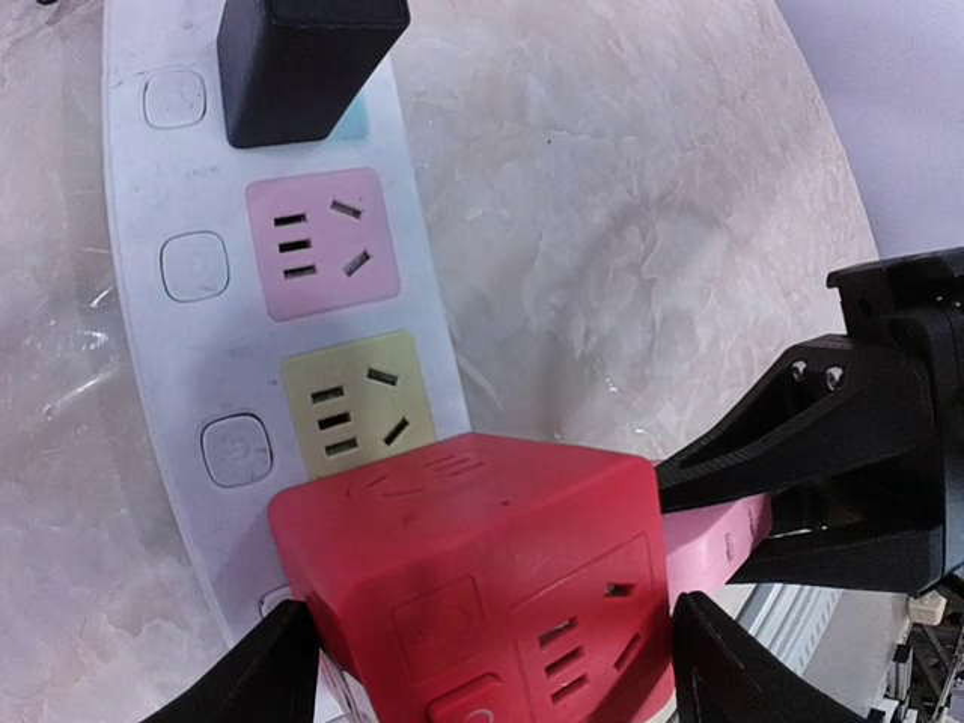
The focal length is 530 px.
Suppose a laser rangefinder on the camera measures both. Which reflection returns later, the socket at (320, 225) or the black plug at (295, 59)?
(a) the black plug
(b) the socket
(b)
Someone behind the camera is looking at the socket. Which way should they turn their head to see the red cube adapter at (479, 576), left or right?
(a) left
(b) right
(b)
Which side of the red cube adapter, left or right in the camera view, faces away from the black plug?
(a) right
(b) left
(a)
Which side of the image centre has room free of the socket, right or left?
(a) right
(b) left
(a)
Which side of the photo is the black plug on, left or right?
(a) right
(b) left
(b)
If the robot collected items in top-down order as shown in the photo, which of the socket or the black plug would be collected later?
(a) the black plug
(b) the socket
(b)
